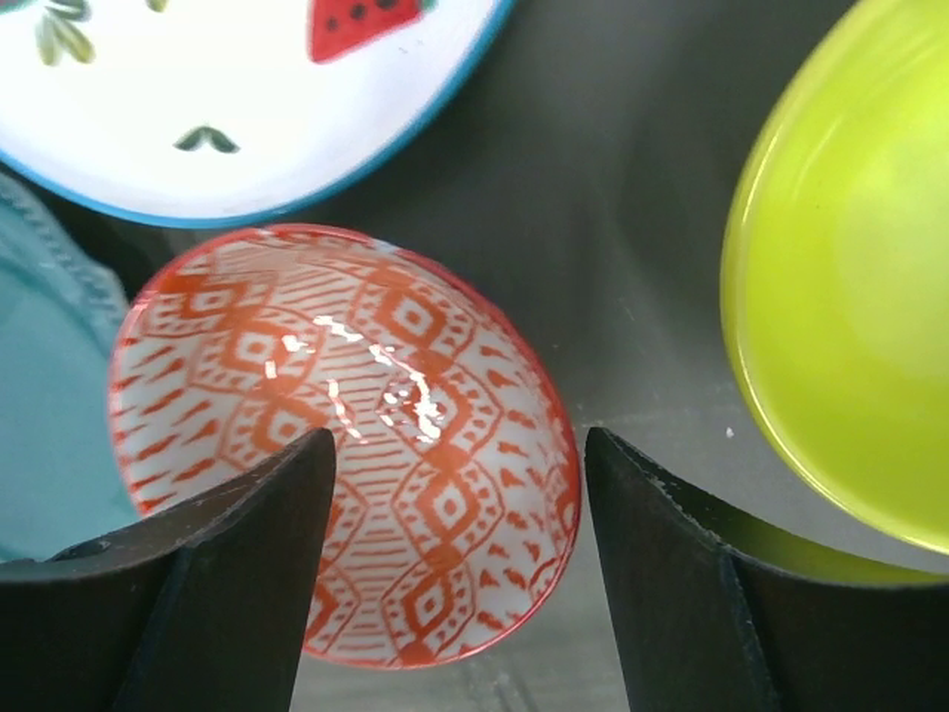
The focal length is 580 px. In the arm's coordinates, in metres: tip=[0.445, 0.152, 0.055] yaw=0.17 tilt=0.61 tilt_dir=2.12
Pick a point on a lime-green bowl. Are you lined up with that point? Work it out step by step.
Lime-green bowl: at (835, 260)
Spot straight below the gripper: (479, 408)
Error right in the picture: about 0.082 m
Error up in the picture: about 0.049 m
Picture right, in the arm's axes = (cos(yaw), sin(yaw)) = (cos(0.17), sin(0.17)) = (0.986, 0.169)
Picture up, in the arm's axes = (-sin(yaw), cos(yaw)) = (-0.169, 0.986)
Move = error right * picture right + error up * picture up = 0.082 * (0.986, 0.169) + 0.049 * (-0.169, 0.986) = (0.073, 0.062) m
Target = tip + move = (0.445, 0.152) + (0.073, 0.062) = (0.518, 0.214) m
Length of the move = sqrt(0.073^2 + 0.062^2) = 0.096 m
Lined up (within 0.02 m)? 0.096 >= 0.02, so no
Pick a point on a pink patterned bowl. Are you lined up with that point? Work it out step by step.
Pink patterned bowl: at (278, 333)
Spot straight below the gripper: (479, 408)
Error right in the picture: about -0.057 m
Error up in the picture: about 0.021 m
Picture right, in the arm's axes = (cos(yaw), sin(yaw)) = (cos(0.17), sin(0.17)) = (0.986, 0.169)
Picture up, in the arm's axes = (-sin(yaw), cos(yaw)) = (-0.169, 0.986)
Move = error right * picture right + error up * picture up = -0.057 * (0.986, 0.169) + 0.021 * (-0.169, 0.986) = (-0.060, 0.011) m
Target = tip + move = (0.445, 0.152) + (-0.060, 0.011) = (0.385, 0.163) m
Length of the move = sqrt((-0.060)^2 + 0.011^2) = 0.061 m
Lined up (within 0.02 m)? 0.061 >= 0.02, so no
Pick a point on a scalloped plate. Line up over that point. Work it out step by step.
Scalloped plate: at (163, 111)
Spot straight below the gripper: (479, 408)
Error right in the picture: about -0.092 m
Error up in the picture: about 0.081 m
Picture right, in the arm's axes = (cos(yaw), sin(yaw)) = (cos(0.17), sin(0.17)) = (0.986, 0.169)
Picture up, in the arm's axes = (-sin(yaw), cos(yaw)) = (-0.169, 0.986)
Move = error right * picture right + error up * picture up = -0.092 * (0.986, 0.169) + 0.081 * (-0.169, 0.986) = (-0.104, 0.064) m
Target = tip + move = (0.445, 0.152) + (-0.104, 0.064) = (0.341, 0.216) m
Length of the move = sqrt((-0.104)^2 + 0.064^2) = 0.122 m
Lined up before the move (within 0.02 m)? 0.122 >= 0.02, so no
